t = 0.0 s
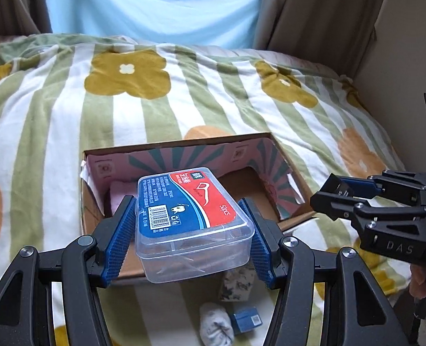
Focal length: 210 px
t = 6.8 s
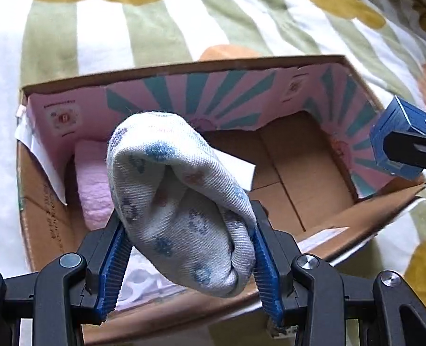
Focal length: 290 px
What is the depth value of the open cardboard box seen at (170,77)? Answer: around 21.7 cm
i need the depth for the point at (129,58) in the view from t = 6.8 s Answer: around 31.7 cm
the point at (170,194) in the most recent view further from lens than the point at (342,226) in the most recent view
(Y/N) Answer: N
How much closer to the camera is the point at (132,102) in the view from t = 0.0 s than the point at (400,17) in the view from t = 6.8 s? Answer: 22.8 cm
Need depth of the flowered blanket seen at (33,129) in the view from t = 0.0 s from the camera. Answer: around 29.8 cm
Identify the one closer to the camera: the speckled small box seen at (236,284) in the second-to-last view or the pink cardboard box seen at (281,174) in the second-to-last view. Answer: the speckled small box
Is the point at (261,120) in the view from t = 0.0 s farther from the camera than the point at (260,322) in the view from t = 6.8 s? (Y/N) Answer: Y
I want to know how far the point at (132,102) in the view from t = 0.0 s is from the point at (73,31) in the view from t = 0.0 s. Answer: around 72.1 cm
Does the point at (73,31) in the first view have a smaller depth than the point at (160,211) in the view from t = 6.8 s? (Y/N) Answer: N
